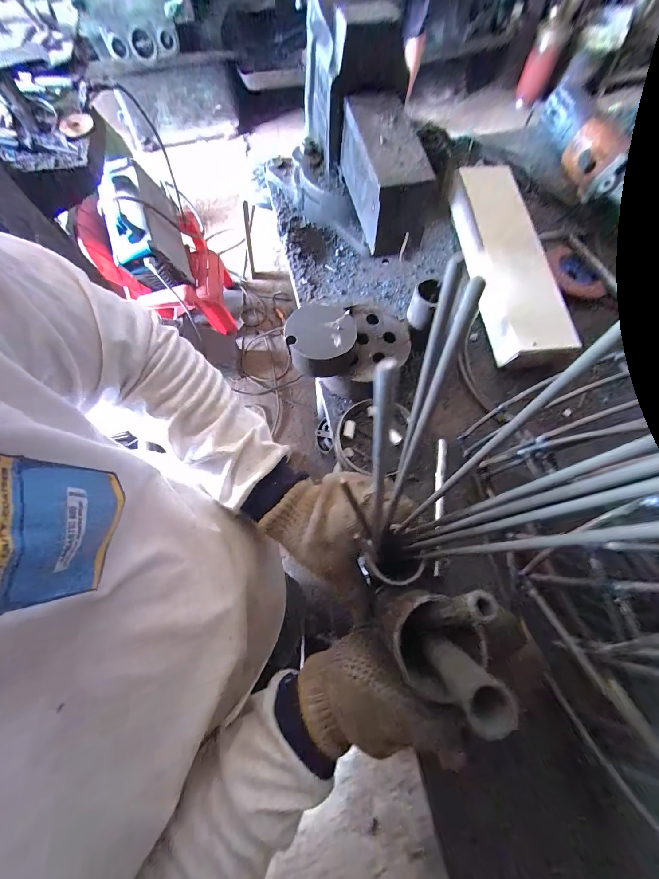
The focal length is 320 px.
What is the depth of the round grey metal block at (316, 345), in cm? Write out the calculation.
Opposite edges: (320, 302), (320, 378)
Actual span: about 8.0 cm
Apparent span = 378 - 302 = 76 px
Depth = focal length * actual span / apparent span = 320 * 8.0 / 76 = 33.7 cm
